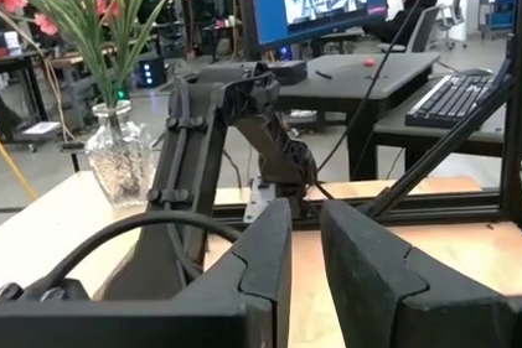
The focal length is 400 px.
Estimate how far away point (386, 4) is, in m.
1.47
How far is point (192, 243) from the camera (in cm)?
29.2
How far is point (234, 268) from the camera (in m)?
0.07
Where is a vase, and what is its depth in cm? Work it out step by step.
Location: (119, 143)
Edges: (119, 103), (119, 207)
Span in pixels = 207 - 103 = 104 px
Actual span ≈ 13.2 cm
Distance = focal length · actual span / span in pixels = 400 · 13.2 / 104 = 50.8 cm
